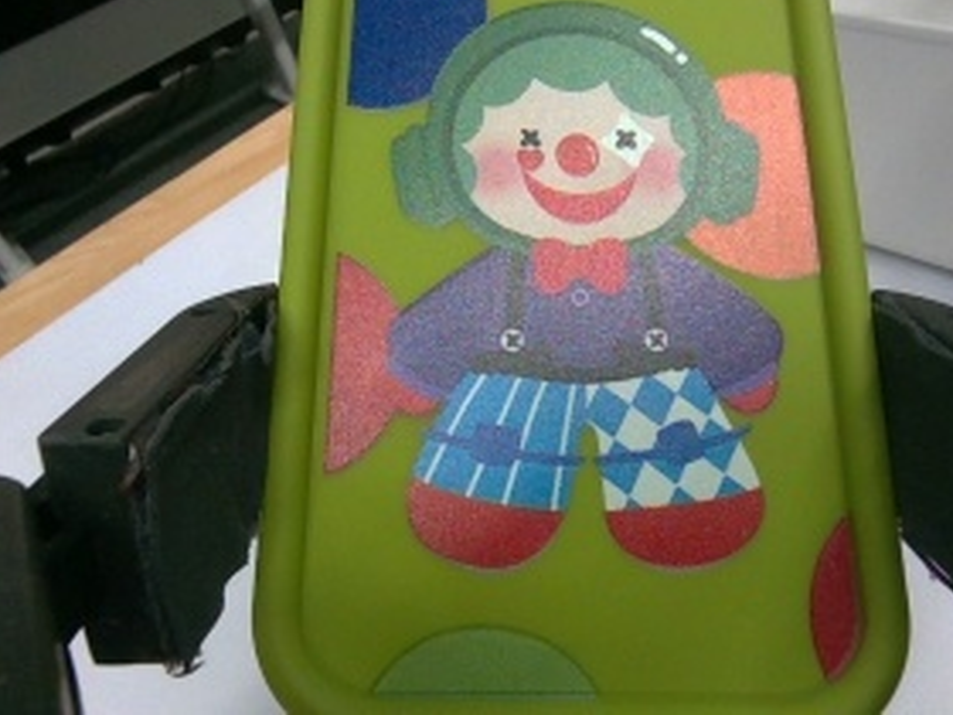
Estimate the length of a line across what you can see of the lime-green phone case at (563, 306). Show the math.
Actual size ≈ 6.7 cm
Endpoints: (280, 306), (866, 306)
Size in the image = 866 - 280 = 586 px
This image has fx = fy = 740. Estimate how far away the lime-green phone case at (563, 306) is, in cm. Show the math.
Distance = focal length · actual size / size in the image = 740 · 6.7 / 586 = 8.5 cm
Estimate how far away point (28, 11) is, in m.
1.665
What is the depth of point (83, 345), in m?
0.341
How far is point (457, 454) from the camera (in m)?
0.083
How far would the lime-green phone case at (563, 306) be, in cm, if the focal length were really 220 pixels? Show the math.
Distance = focal length · actual size / size in the image = 220 · 6.7 / 586 = 2.5 cm
